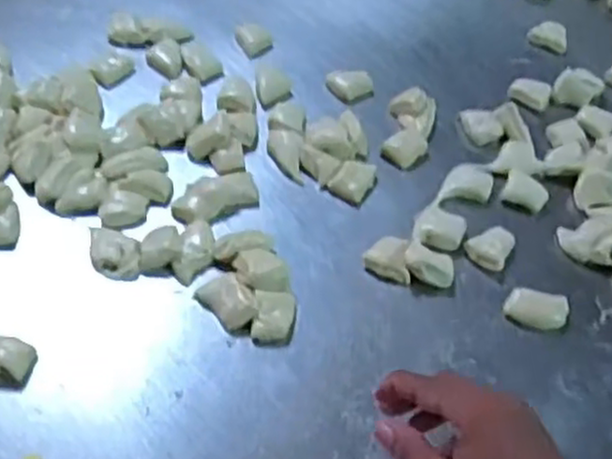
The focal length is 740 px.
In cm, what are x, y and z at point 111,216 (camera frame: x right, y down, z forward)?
(-17.0, -1.1, 63.5)

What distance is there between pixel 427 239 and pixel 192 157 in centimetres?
23.6

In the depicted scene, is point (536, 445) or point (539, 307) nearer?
point (536, 445)

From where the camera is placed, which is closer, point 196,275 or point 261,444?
point 261,444

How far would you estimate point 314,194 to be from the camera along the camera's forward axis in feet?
2.30

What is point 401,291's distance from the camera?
628 millimetres

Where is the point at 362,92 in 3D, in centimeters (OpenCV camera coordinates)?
(6.0, -14.9, 80.2)

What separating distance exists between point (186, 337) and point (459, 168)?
1.066 feet

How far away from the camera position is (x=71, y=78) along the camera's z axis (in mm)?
749

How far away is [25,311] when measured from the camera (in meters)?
0.58

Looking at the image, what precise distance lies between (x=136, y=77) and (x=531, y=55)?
0.48 metres

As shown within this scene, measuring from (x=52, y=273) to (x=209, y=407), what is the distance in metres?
0.18

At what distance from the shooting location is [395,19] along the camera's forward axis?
36.69 inches

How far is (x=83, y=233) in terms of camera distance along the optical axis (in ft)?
2.08

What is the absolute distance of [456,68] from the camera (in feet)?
2.87

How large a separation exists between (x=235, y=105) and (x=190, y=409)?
1.130 ft

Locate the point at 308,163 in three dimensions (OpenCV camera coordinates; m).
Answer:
(0.002, -0.064, 0.717)

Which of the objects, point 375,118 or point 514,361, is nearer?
point 514,361

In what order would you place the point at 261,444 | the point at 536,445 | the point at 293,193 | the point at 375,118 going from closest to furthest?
1. the point at 536,445
2. the point at 261,444
3. the point at 293,193
4. the point at 375,118

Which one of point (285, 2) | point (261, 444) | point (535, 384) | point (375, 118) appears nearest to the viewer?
point (261, 444)

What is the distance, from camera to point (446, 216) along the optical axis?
679 mm

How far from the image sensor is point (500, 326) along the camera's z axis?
620 millimetres

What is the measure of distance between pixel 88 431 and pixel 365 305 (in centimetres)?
23.8
